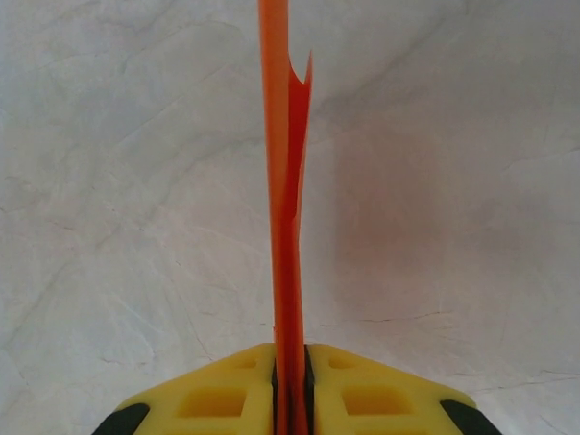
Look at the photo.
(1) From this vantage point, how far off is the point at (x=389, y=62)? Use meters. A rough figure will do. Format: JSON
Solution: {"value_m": 0.17}
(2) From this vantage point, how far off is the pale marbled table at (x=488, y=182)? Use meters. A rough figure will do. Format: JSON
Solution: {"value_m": 0.15}
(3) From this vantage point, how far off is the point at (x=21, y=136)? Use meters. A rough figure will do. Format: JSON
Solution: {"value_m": 0.33}
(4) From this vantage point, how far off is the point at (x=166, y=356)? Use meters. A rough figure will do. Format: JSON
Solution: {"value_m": 0.24}
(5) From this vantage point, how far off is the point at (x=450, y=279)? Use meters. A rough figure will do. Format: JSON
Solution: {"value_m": 0.16}
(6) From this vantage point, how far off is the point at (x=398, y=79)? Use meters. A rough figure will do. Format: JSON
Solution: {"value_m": 0.17}
